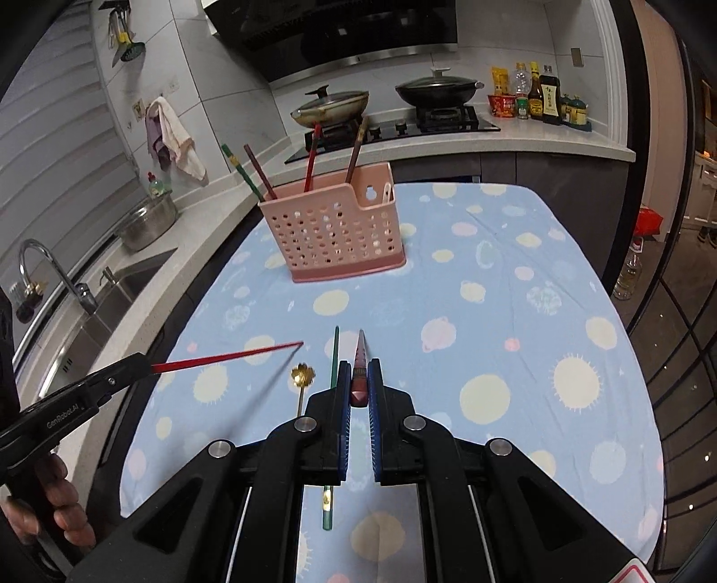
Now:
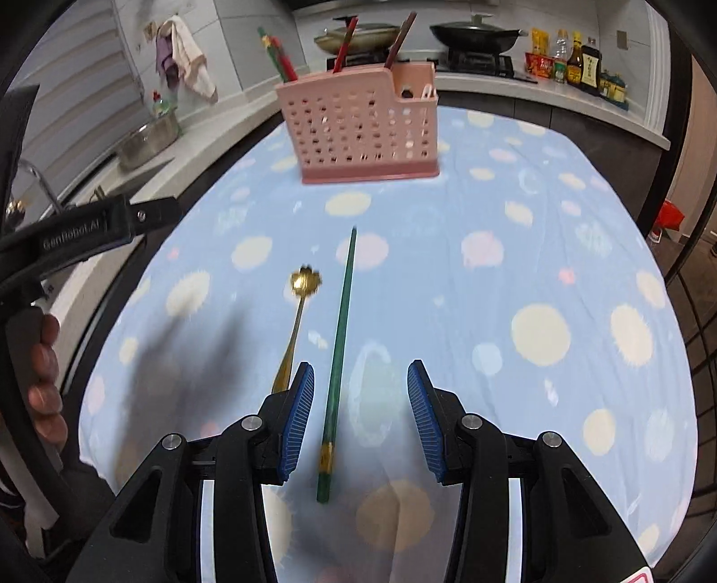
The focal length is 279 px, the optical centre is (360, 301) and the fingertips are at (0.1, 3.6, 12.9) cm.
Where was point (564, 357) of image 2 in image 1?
[505, 414]
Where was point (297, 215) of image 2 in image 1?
[291, 313]
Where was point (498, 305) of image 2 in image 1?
[449, 381]
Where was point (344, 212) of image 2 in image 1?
[328, 312]
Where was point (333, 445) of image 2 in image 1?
[331, 491]
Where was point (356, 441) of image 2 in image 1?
[347, 487]
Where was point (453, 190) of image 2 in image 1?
[417, 278]
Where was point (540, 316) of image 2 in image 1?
[485, 384]
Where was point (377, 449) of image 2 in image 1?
[361, 492]
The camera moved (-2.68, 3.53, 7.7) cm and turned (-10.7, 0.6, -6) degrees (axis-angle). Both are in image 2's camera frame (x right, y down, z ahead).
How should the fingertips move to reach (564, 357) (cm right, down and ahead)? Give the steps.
In image 1: (505, 414)
Lens distortion: too large to triangulate
Depth: about 16.2 cm
Right of the camera: about 15.1 cm
Down from the camera: about 4.1 cm
Offset = (right, down, depth) - fingertips = (15.1, 4.1, 16.2) - (0.1, 3.6, 12.9) = (15.0, 0.5, 3.3) cm
If I closed now, would that point be between the fingertips? no
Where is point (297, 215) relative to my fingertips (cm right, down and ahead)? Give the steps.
In image 1: (291, 313)
Lens distortion: too large to triangulate
Depth: about 30.5 cm
Right of the camera: about -7.2 cm
Down from the camera: about -10.0 cm
Offset = (right, down, depth) - fingertips = (-7.2, -10.0, 30.5) - (0.1, 3.6, 12.9) = (-7.3, -13.6, 17.6) cm
If I closed now, would that point be between the fingertips? no
